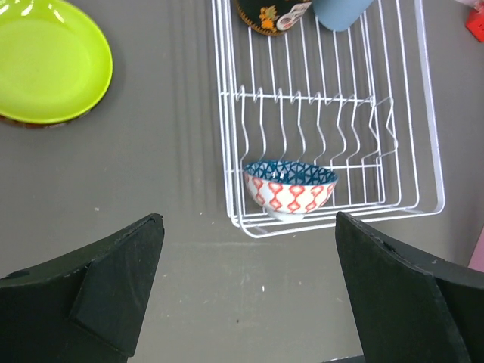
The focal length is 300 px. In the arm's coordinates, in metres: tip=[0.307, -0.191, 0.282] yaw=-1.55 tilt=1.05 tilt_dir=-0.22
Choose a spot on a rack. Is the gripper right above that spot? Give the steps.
Rack: pixel (324, 97)
Where the gripper would land: (174, 221)
Error right in the image ~ 0.229 m
Error up in the image ~ 0.198 m
Image right, in the arm's axes = (cos(yaw), sin(yaw)) = (cos(-1.55), sin(-1.55)) = (0.021, -1.000)
Image up, in the arm's axes = (-sin(yaw), cos(yaw)) = (1.000, 0.021)
Move = error right * image right + error up * image up = 0.229 * (0.021, -1.000) + 0.198 * (1.000, 0.021) = (0.203, -0.225) m
Goal = tip + move = (0.307, -0.191) + (0.203, -0.225) = (0.510, -0.416) m
Distance to move = sqrt(0.203**2 + (-0.225)**2) = 0.303 m
Lined up (within 0.02 m)? 0.303 >= 0.02, so no
